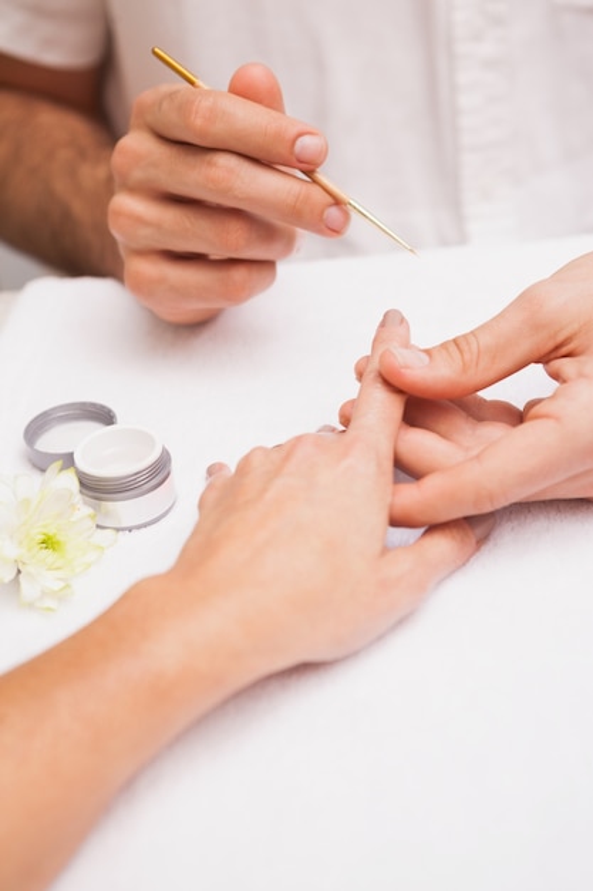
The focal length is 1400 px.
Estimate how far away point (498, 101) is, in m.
0.801
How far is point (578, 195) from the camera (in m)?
0.861
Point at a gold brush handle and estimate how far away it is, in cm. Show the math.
Location: (312, 175)
Edge pixels: (152, 47), (414, 252)
Apparent span = sqrt((414 - 152)**2 + (252 - 47)**2) = 333 px
Real span ~ 15.5 cm
Depth = focal length * real span / apparent span = 1400 * 15.5 / 333 = 65.2 cm
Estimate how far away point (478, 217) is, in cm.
83.5
